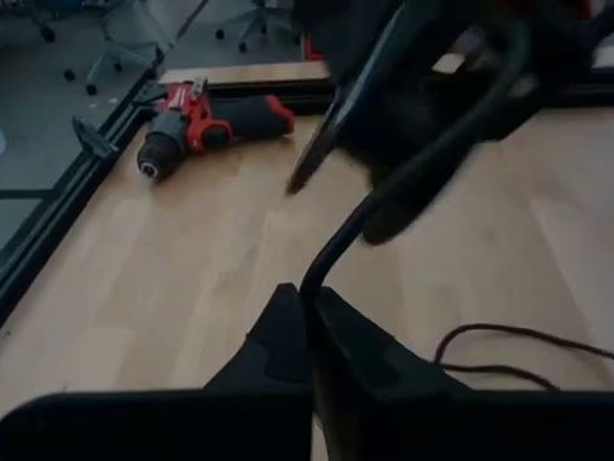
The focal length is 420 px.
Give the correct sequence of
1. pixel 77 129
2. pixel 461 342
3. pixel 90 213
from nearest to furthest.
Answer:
pixel 461 342 → pixel 90 213 → pixel 77 129

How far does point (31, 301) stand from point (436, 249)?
0.373m

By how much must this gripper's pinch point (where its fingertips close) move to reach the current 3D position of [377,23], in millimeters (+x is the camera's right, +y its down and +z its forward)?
(24, -94, 42)

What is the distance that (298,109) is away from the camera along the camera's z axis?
57.0 cm

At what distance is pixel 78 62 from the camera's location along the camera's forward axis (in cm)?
290.1

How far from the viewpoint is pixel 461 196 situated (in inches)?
17.00

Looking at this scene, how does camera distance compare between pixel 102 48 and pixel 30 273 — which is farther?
pixel 102 48

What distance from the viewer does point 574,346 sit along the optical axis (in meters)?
0.305

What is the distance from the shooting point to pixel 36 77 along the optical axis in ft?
9.044

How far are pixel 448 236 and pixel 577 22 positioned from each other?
0.226 meters

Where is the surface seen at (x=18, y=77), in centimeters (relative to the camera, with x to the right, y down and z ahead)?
(-205.6, -109.2, 277.9)

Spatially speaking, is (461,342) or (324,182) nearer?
(461,342)

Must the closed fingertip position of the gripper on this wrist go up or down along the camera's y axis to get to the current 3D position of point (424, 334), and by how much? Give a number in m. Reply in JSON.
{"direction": "down", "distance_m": 0.059}

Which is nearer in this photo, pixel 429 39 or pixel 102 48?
pixel 429 39

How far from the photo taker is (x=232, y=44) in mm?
2951

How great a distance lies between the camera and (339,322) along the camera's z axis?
0.273 ft

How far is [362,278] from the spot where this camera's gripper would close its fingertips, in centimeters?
25.7

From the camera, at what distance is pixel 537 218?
40.2cm

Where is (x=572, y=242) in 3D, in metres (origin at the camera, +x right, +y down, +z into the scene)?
(0.230, 0.011, 0.377)

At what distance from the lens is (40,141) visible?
210.1cm

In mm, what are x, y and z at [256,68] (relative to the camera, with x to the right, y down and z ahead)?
(-85, -270, 688)

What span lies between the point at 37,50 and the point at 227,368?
405.3cm

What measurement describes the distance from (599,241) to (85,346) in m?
0.445

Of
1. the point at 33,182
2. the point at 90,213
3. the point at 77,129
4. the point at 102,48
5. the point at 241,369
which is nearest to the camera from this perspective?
the point at 241,369

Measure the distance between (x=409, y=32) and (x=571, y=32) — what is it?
81mm

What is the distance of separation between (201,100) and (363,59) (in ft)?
1.370

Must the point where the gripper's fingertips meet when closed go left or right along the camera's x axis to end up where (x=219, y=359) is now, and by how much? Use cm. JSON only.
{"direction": "left", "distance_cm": 6.8}
